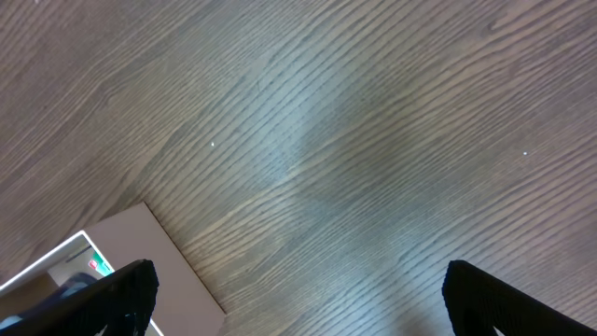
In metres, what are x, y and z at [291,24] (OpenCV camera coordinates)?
(-0.005, -0.159, 0.337)

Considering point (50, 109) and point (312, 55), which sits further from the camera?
point (50, 109)

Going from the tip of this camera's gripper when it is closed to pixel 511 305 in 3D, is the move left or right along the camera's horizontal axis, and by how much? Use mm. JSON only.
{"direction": "right", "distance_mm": 48}

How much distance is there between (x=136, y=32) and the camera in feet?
1.167

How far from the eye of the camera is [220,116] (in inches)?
14.25

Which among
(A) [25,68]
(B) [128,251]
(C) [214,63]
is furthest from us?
(A) [25,68]

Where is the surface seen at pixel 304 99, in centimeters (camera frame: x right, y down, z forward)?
(1.0, -7.8, 34.9)

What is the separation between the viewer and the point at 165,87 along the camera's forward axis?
363mm

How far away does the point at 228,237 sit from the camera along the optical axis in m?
0.386

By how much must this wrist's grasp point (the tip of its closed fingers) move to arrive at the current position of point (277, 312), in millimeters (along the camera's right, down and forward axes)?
(-24, 156, 301)

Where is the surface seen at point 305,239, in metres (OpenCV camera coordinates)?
(0.012, 0.090, 0.377)

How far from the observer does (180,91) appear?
36.2 cm

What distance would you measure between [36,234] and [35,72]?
0.715ft

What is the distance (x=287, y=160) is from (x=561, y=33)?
318 mm

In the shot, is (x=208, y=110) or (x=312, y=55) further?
(x=208, y=110)

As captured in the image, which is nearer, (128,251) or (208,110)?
(128,251)

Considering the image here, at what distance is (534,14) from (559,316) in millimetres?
370

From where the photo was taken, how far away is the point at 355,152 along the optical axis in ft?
1.159

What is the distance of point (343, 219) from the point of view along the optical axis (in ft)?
1.206

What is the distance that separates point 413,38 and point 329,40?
9.1 cm

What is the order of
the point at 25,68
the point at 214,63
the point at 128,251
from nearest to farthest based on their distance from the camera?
the point at 128,251 → the point at 214,63 → the point at 25,68

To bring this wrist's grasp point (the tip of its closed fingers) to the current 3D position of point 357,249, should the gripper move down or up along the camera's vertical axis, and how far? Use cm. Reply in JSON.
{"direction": "down", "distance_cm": 6.7}

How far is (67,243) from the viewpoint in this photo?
0.975 ft

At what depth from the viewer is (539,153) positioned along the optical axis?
13.12 inches

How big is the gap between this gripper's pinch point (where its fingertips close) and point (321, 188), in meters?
0.271

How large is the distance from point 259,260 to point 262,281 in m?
0.029

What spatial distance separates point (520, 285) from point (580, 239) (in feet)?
0.271
